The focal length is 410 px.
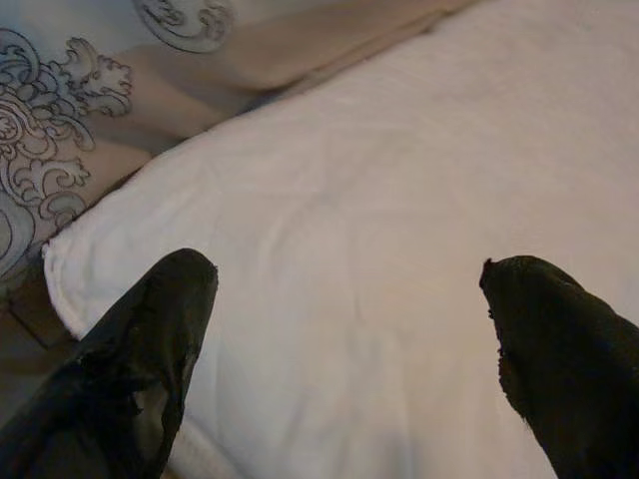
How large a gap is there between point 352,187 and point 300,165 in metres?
0.059

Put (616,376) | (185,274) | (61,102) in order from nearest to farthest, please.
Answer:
(616,376) < (185,274) < (61,102)

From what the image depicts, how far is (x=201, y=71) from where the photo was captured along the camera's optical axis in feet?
1.304

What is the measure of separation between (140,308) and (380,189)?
326mm

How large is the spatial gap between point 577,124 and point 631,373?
52.8 centimetres

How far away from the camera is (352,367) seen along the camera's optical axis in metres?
0.268

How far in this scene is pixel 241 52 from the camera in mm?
425

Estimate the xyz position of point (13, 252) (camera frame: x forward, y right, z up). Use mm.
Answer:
(286, -219, -13)

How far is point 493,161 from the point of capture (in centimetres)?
42.2

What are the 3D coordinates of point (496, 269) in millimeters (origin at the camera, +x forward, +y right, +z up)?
(100, 44, -9)

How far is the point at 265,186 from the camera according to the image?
0.374 metres

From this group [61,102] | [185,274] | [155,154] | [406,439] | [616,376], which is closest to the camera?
[616,376]

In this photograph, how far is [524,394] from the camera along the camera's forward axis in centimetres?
8.3

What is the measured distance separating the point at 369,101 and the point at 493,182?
18.2 cm

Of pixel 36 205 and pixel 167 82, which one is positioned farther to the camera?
pixel 167 82

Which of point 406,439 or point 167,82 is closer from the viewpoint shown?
point 406,439

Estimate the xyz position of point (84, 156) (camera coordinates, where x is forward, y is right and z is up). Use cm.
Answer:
(33.2, -19.4, 6.6)

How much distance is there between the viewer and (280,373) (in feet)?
0.892

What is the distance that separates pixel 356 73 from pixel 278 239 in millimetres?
317

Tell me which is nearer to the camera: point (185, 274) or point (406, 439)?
point (185, 274)

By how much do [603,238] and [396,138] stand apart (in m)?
0.216

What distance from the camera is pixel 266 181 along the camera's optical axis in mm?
378

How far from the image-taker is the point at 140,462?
63mm
